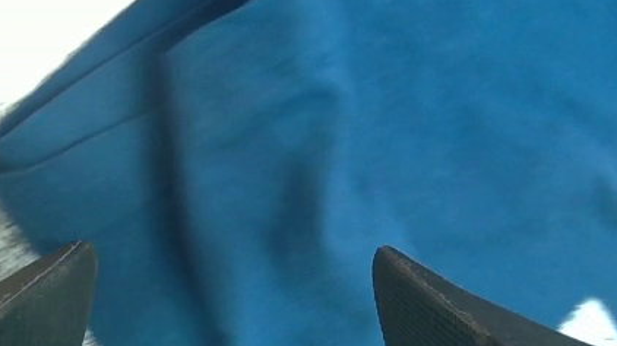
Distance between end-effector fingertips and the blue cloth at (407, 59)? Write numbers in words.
Twelve centimetres.
